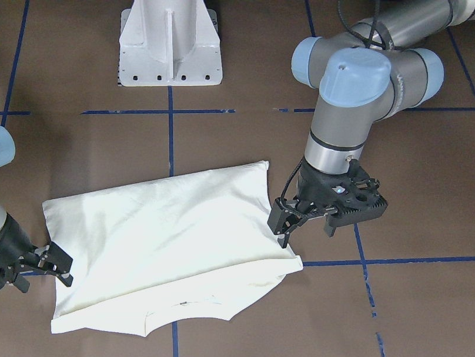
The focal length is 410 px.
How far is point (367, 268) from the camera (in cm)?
85.0
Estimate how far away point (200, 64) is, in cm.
105.0
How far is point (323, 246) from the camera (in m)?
0.87
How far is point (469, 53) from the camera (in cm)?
112.9
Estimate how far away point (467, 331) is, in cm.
80.8
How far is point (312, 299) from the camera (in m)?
0.82
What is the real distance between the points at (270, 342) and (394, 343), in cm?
24.1
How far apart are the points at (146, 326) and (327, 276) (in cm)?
38.2
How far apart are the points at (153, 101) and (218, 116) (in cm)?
16.6
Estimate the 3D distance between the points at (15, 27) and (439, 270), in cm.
119.2
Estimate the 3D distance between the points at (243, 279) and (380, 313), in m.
0.28
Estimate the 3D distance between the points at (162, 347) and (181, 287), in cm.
11.6
